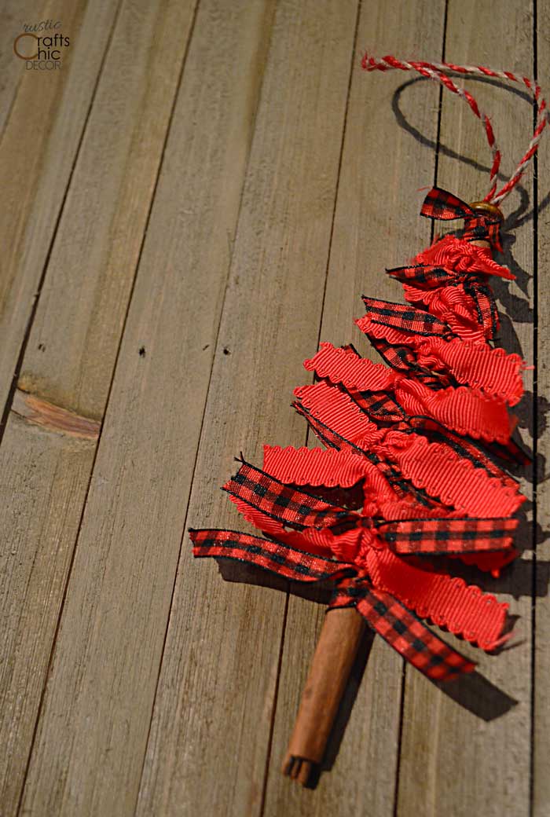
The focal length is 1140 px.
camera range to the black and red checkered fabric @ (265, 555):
28cm
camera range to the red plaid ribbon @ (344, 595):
28cm
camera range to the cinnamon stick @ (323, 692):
27cm
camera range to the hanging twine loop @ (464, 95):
33cm
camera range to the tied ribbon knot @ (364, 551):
28cm
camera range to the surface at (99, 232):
35cm
